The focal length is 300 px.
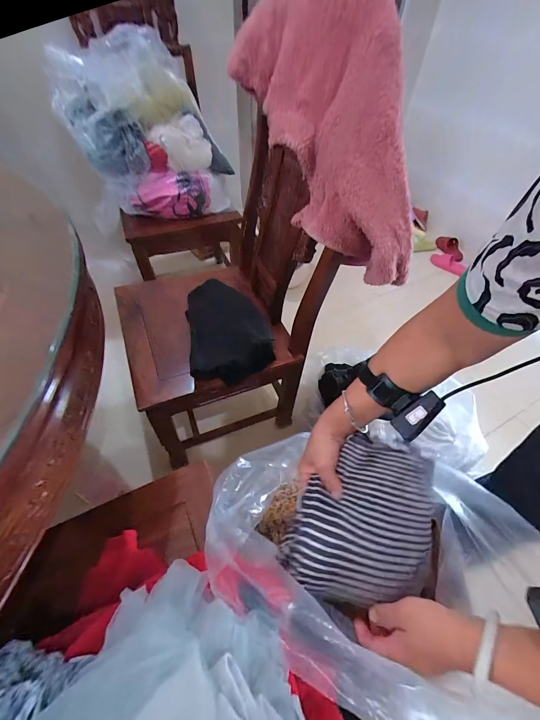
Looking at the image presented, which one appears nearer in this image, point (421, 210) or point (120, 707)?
point (120, 707)

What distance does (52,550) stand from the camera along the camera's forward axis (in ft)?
1.55

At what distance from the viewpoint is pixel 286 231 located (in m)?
0.70

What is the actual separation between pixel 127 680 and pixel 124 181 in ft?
4.33

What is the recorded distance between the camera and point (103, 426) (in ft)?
3.65

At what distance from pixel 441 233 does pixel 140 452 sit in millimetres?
2433

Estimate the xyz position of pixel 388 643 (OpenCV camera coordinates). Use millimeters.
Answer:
(132, 317, 335)

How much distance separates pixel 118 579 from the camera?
457 mm

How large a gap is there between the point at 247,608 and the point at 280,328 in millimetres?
624

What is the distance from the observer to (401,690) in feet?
0.87

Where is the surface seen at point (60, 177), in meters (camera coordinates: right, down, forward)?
(-0.964, -0.839, 1.381)

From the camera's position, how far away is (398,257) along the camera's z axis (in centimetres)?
49.4

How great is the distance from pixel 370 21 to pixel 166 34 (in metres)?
1.20

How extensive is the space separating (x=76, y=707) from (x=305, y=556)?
0.968 feet

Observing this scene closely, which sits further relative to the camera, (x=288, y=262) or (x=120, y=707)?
(x=288, y=262)

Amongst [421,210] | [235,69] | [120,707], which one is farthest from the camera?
[421,210]

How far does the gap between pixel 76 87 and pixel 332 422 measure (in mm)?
1257

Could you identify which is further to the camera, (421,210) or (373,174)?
(421,210)

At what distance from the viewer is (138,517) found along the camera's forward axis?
51.3 cm

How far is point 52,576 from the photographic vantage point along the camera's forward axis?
453 mm

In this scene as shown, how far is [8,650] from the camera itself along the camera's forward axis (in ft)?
0.98

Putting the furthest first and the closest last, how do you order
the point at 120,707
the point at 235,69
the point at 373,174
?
the point at 235,69 → the point at 373,174 → the point at 120,707

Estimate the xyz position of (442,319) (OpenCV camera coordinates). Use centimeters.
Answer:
(20.4, -4.8, 35.4)
